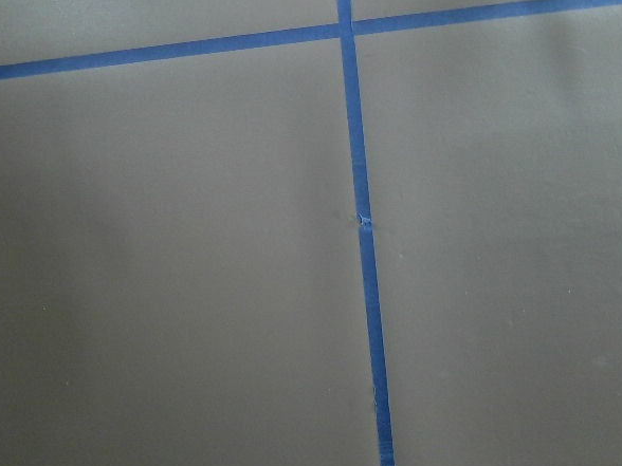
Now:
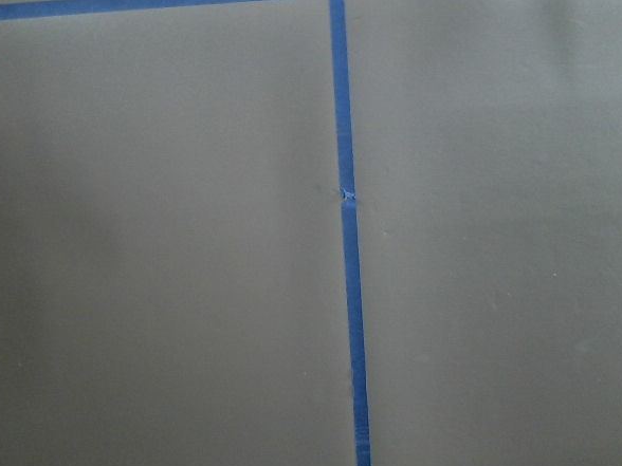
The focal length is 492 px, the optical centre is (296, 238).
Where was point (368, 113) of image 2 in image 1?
[381, 143]
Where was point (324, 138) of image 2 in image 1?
[340, 168]
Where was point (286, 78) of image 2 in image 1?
[303, 114]
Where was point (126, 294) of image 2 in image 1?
[161, 317]
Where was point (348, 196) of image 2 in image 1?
[365, 221]
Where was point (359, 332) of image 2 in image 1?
[379, 350]
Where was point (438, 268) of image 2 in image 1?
[453, 287]
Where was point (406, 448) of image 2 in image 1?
[429, 462]
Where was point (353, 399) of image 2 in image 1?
[376, 415]
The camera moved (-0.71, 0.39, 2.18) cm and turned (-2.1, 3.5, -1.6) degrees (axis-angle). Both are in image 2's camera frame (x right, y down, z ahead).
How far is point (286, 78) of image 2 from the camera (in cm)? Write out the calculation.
Match in image 1: (303, 114)
Lens distortion: small
Without the rotation = (303, 114) rotated by (2.1, -3.5, 1.6) degrees = (277, 94)
Shift in y = 94 − 78 = 16 px
Pixels from centre = 94 − 238 = -144 px
Depth = (focal length × move down − pixels from centre × move ahead) ÷ shift = (492 × 0.39 − (-144) × 2.18) ÷ 16 = (191.88 − (-313.92)) ÷ 16 = 505.8 ÷ 16 = 31.6 cm
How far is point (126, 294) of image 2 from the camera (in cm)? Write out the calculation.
Match in image 1: (161, 317)
Lens distortion: small
Without the rotation = (161, 317) rotated by (2.1, -3.5, 1.6) degrees = (127, 296)
Shift in y = 296 − 294 = 2 px, too small to triangulate
Depth ≈ 32.4 cm
